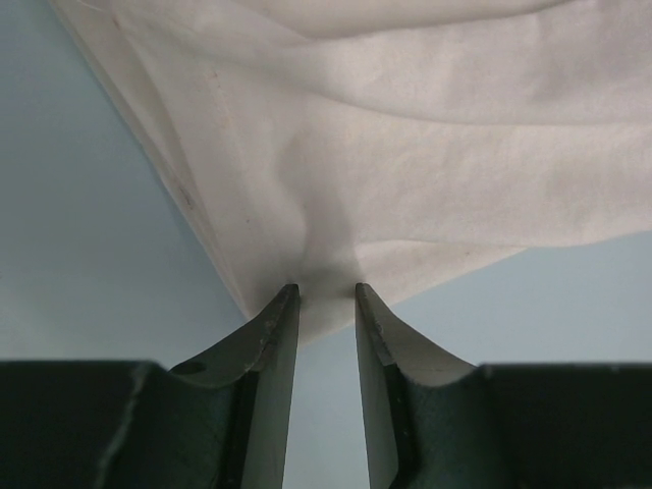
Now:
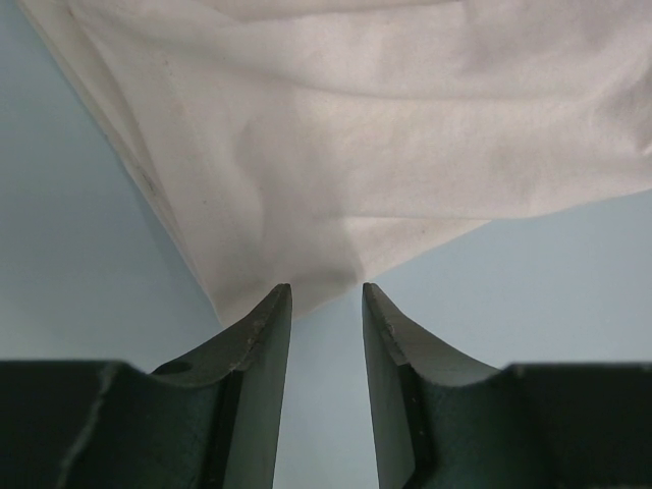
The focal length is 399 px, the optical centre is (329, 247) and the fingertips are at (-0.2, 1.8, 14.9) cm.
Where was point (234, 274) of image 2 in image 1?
[272, 291]
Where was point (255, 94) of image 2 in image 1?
[305, 108]
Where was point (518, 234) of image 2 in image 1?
[565, 262]
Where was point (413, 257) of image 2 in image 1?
[454, 278]
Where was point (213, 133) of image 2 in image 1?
[258, 149]
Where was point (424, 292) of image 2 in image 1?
[461, 313]
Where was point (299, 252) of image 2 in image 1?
[338, 271]
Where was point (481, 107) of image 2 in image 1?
[542, 129]
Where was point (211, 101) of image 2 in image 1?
[258, 114]
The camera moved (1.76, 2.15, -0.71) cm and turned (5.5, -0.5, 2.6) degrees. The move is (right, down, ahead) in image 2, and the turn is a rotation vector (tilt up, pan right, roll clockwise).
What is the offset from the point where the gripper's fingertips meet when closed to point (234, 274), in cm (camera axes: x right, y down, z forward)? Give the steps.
Same point in image 1: (272, 291)
Lens distortion: small
Without the rotation = (272, 291) rotated by (-5.5, 0.5, -2.6) degrees = (278, 333)
Disparity in y = 333 - 274 = 59 px
Pixels from centre = 333 - 247 = 86 px
Depth = (focal length × move down - pixels from centre × move ahead) / disparity = (399 × 2.15 - 86 × (-0.71)) / 59 = (857.85 - (-61.06)) / 59 = 918.91 / 59 = 15.6 cm
Right of the camera = (x - centre x) × depth / focal length = (234 - 329) × 15.6 / 399 = -3.7 cm
Down from the camera = (y - centre y) × depth / focal length = (274 - 247) × 15.6 / 399 = 1.1 cm
From the fingertips = (right, down, depth) - fingertips = (-3.7, 1.1, 15.6) - (-0.2, 1.8, 14.9) = (-3.5, -0.7, 0.7) cm
Would the fingertips close on that exact spot? maybe
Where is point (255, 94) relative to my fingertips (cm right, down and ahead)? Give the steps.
Same point in image 1: (305, 108)
Lens distortion: small
Without the rotation = (305, 108) rotated by (-5.5, 0.5, -2.6) degrees = (304, 151)
Disparity in y = 151 - 94 = 57 px
Pixels from centre = 151 - 247 = -96 px
Depth = (focal length × move down - pixels from centre × move ahead) / disparity = (399 × 2.15 - (-96) × (-0.71)) / 57 = (857.85 - 68.16) / 57 = 789.69 / 57 = 13.9 cm
Right of the camera = (x - centre x) × depth / focal length = (255 - 329) × 13.9 / 399 = -2.6 cm
Down from the camera = (y - centre y) × depth / focal length = (94 - 247) × 13.9 / 399 = -5.3 cm
From the fingertips = (right, down, depth) - fingertips = (-2.6, -5.3, 13.9) - (-0.2, 1.8, 14.9) = (-2.4, -7.1, -1.0) cm
Would the fingertips close on that exact spot? no
